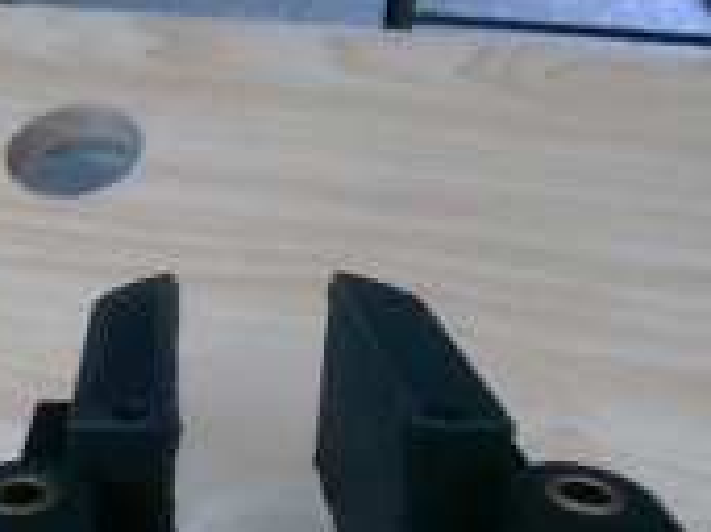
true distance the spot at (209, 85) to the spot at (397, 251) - 0.105m.
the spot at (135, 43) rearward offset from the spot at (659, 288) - 0.068m.
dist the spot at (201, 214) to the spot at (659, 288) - 0.140m.
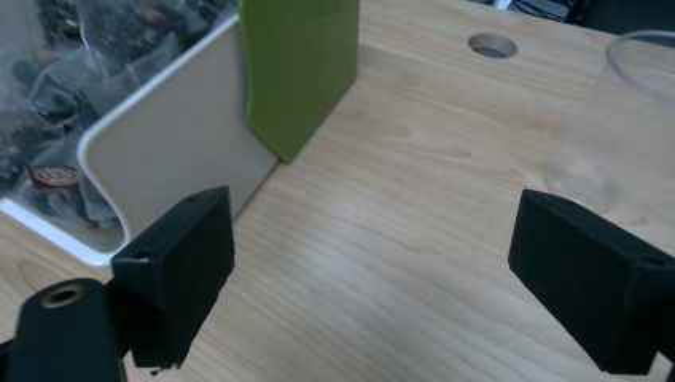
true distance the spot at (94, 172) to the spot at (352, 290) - 0.137m.
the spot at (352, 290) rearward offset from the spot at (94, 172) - 0.078m.
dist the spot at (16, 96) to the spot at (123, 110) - 0.122m.
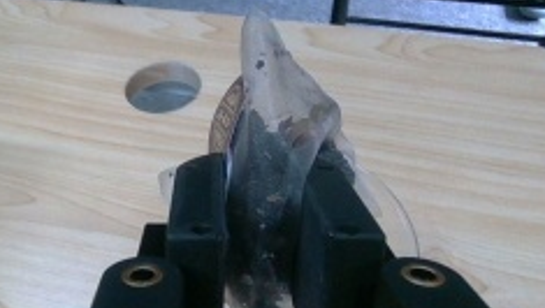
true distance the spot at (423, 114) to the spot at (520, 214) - 0.078m.
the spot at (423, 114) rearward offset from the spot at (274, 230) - 0.220m.
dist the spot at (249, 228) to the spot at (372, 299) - 0.025m.
